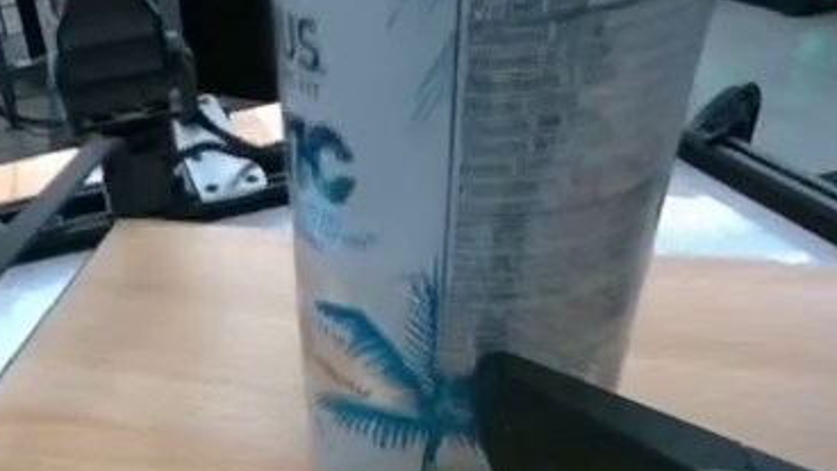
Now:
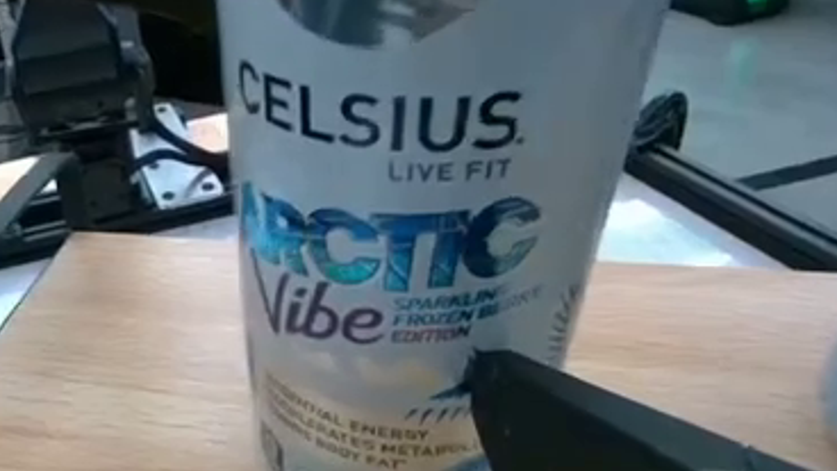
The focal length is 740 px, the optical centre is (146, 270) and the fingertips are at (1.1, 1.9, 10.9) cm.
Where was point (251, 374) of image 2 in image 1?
[303, 367]
